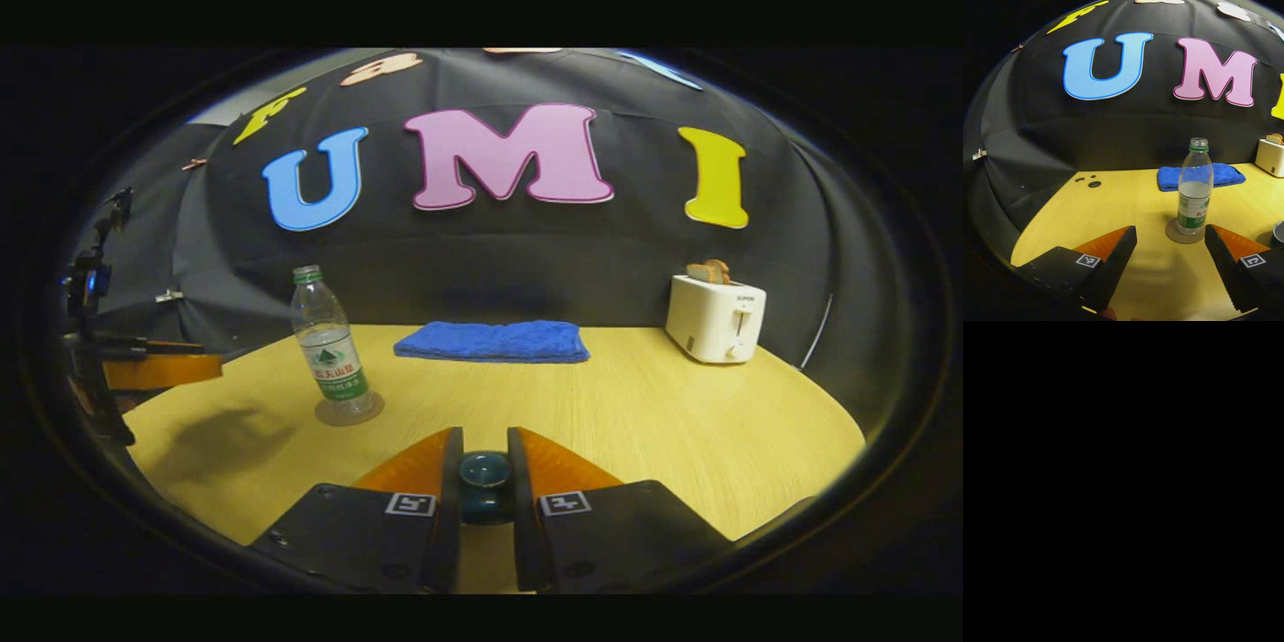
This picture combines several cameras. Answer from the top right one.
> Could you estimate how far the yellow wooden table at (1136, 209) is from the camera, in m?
Depth: 0.402 m.
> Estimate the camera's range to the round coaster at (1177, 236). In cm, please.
Close to 26.1 cm.
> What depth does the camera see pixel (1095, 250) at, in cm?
Roughly 10.2 cm.
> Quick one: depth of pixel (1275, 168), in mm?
The camera is 363 mm from pixel (1275, 168).
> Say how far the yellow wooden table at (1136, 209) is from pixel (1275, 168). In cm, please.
It's about 62.3 cm.
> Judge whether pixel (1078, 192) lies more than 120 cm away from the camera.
no
